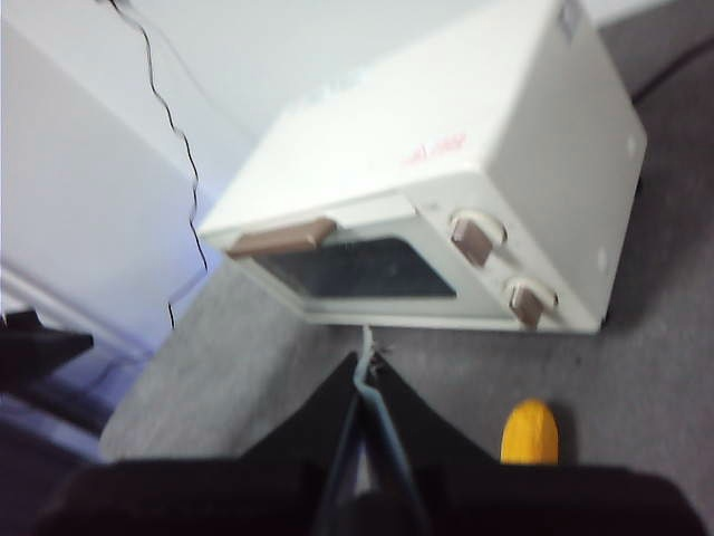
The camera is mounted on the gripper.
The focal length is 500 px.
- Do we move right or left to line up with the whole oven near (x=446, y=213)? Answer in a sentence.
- The side of the gripper that the whole oven is on is the right.
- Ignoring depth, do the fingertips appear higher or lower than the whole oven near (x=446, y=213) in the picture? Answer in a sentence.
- The fingertips are lower in the picture.
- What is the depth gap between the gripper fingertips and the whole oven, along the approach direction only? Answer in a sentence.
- Counting only the direction the gripper points, the whole oven is ahead of the jaw tips by 194 mm.
